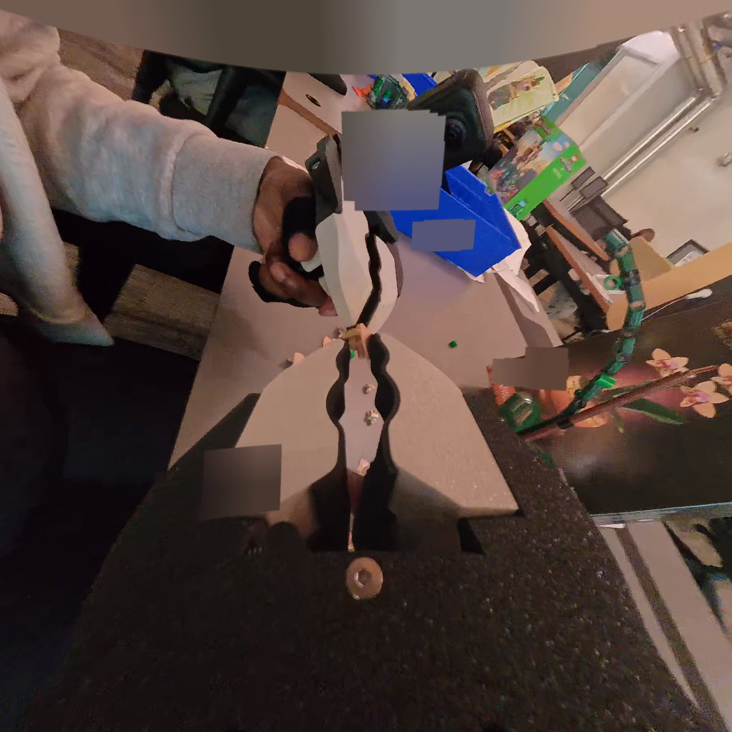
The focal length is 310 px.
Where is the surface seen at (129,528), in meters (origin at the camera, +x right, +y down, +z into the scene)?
(-0.046, 0.031, 0.060)

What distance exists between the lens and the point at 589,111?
4.90 m

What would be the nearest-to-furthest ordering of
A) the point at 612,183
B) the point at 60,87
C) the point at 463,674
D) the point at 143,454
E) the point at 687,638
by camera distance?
the point at 463,674, the point at 60,87, the point at 143,454, the point at 687,638, the point at 612,183

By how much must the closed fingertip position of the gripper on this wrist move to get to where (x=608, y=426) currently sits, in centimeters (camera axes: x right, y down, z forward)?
(24.6, 7.1, 16.7)

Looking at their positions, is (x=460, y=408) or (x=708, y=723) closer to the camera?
(x=460, y=408)

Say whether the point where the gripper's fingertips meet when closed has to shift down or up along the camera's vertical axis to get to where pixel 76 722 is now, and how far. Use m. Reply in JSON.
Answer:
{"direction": "down", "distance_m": 0.053}

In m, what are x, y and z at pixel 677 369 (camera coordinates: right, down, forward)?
(0.311, 0.004, 0.307)

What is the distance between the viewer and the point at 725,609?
1.91 meters

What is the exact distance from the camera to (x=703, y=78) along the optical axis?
3746 millimetres

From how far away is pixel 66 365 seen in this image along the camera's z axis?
11.60 inches

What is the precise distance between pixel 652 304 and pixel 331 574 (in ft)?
1.83

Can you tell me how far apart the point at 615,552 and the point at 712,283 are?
0.37 meters

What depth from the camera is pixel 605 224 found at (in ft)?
8.86

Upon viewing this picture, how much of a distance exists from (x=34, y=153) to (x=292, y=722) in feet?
1.19

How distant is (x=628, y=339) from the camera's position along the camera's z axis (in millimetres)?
180

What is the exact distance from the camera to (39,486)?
9.48 inches

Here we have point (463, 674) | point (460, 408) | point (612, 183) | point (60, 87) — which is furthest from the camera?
point (612, 183)

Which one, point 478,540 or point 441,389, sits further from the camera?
point 441,389

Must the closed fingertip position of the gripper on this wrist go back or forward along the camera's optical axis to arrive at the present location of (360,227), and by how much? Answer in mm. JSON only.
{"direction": "forward", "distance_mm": 22}

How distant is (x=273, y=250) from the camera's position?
21.0 cm

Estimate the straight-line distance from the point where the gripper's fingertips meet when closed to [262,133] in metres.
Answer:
0.99

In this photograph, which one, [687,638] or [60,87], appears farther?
[687,638]

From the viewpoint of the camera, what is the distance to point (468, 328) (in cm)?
52.4

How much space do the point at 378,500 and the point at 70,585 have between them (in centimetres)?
23.1

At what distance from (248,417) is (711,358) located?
0.43 m

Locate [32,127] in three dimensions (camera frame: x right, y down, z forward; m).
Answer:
(-0.238, -0.171, 0.220)

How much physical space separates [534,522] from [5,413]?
0.34 metres
